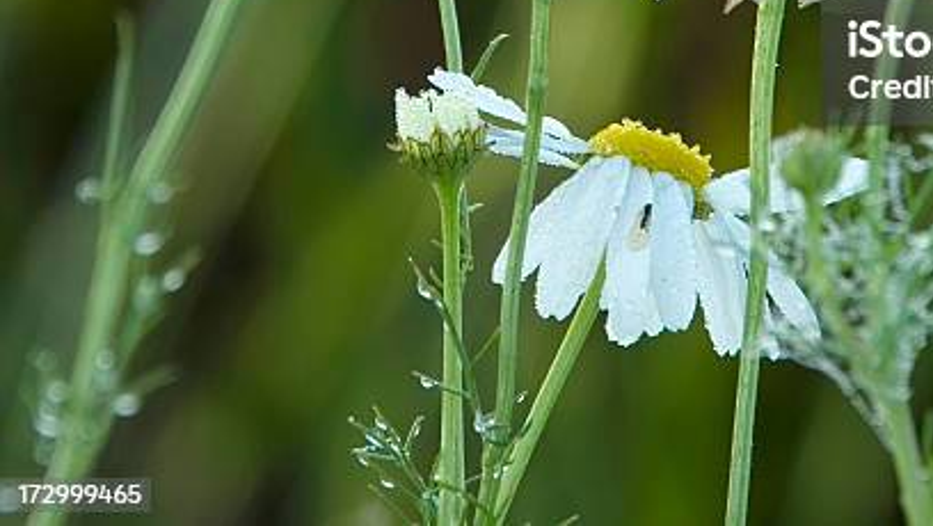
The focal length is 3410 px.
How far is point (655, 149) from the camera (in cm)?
23.5
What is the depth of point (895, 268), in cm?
21.1
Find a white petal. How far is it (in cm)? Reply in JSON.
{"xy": [630, 264], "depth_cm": 22.6}
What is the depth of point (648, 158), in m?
0.234
